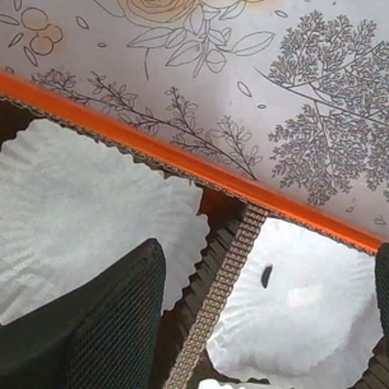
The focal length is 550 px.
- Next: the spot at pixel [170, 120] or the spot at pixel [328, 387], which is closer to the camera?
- The spot at pixel [170, 120]
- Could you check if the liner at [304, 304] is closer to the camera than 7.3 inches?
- Nope
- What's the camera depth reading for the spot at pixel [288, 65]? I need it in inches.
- Around 9.7 inches
